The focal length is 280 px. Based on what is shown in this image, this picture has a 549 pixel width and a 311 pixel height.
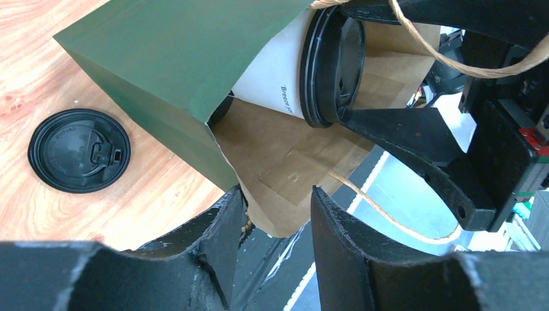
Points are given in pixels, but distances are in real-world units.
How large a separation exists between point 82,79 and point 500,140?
39.4 centimetres

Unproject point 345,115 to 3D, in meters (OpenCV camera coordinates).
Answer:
(0.049, -0.032, 0.209)

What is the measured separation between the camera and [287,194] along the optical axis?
8.33 inches

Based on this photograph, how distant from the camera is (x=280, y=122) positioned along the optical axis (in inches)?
10.54

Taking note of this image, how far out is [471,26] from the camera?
0.12 metres

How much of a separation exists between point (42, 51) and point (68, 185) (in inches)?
5.94

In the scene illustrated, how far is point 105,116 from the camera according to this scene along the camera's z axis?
315 millimetres

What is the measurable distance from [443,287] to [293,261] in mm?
415

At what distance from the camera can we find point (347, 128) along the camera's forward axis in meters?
0.22

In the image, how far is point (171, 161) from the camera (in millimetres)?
359

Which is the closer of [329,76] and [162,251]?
[162,251]

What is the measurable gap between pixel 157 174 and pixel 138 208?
0.155 ft

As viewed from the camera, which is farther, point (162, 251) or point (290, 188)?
point (290, 188)

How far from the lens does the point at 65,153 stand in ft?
0.98

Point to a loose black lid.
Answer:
(79, 151)

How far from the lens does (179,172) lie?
0.36m

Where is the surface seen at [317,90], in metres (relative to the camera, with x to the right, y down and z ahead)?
(0.024, -0.043, 0.178)
